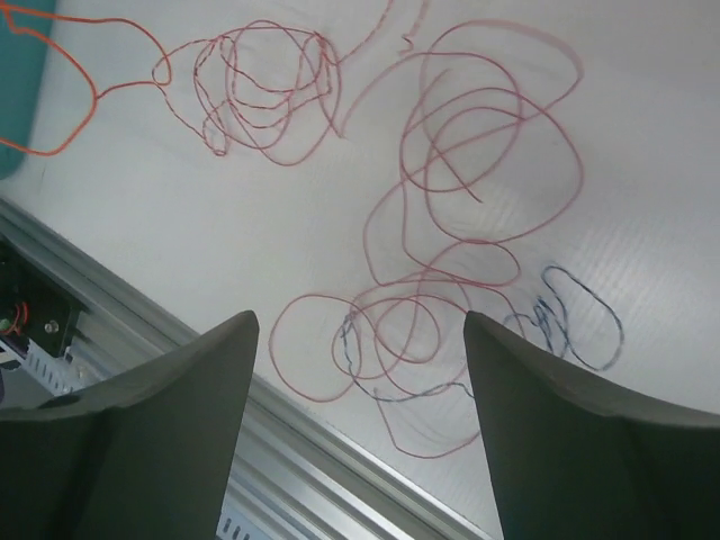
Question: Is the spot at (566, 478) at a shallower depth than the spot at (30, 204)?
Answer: yes

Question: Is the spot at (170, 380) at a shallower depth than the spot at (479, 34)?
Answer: yes

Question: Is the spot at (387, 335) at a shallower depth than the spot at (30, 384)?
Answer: yes

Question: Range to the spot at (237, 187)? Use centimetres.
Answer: 36.3

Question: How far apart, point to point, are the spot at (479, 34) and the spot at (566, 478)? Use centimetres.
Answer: 28.9

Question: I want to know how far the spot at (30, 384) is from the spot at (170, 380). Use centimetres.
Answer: 53.2

